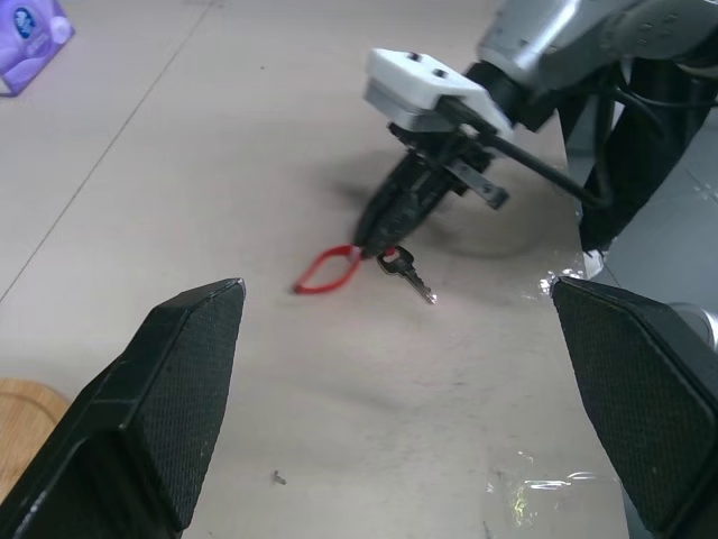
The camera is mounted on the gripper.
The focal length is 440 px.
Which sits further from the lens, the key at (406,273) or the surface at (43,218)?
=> That's the surface at (43,218).
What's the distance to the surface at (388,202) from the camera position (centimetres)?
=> The camera is 28.5 centimetres from the surface at (388,202).
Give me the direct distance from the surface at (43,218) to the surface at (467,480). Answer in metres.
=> Roughly 0.358 metres in a straight line.
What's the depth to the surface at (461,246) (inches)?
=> It's roughly 12.3 inches from the lens.
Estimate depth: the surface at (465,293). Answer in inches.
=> It's about 11.5 inches away.
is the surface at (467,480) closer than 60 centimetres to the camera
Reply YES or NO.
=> YES.
